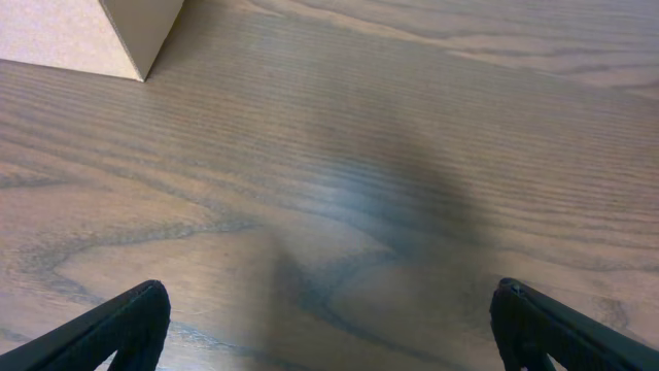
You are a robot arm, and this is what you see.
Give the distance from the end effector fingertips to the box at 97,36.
The gap is 21.9 centimeters.
